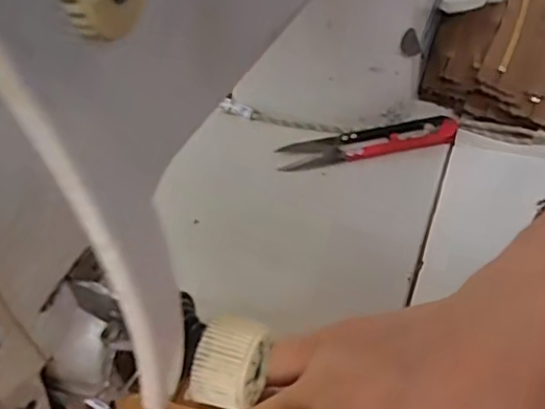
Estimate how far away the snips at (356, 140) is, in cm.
37.8
